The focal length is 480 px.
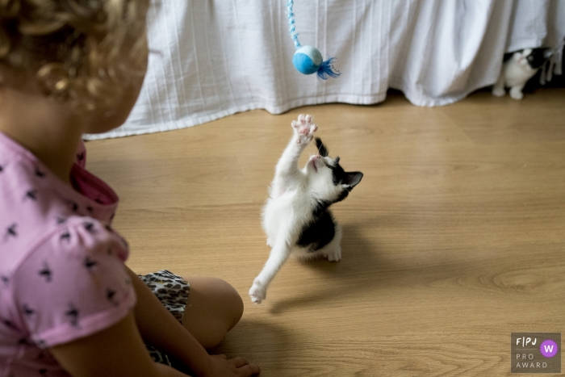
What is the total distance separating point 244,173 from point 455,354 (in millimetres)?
658

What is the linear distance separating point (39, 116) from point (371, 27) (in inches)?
46.9

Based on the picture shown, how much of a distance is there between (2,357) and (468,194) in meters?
1.02

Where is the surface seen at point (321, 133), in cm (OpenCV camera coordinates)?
(11, -16, 140)

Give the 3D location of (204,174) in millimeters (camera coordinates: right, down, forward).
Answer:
(-198, -35, 1211)

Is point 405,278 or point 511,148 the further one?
point 511,148

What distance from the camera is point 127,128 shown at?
137 centimetres

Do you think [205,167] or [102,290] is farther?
[205,167]

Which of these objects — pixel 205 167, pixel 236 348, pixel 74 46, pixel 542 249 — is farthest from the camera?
pixel 205 167

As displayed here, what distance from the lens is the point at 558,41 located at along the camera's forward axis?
1.57m

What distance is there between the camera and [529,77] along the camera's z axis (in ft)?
5.16

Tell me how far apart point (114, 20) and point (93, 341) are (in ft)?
0.89

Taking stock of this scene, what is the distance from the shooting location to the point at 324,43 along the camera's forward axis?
1411mm

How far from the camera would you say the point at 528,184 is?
1.19m

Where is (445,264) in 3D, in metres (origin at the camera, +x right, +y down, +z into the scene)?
(0.33, 0.15, 0.97)

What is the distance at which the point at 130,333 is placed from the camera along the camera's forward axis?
0.45 m

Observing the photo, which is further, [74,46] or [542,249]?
[542,249]

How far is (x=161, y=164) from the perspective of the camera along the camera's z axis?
4.10 ft

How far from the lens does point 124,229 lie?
1.03m

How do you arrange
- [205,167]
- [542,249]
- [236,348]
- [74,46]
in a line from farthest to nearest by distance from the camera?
[205,167] → [542,249] → [236,348] → [74,46]

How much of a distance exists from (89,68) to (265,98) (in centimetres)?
110

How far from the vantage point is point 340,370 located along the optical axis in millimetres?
771

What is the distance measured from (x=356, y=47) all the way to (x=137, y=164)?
73 centimetres
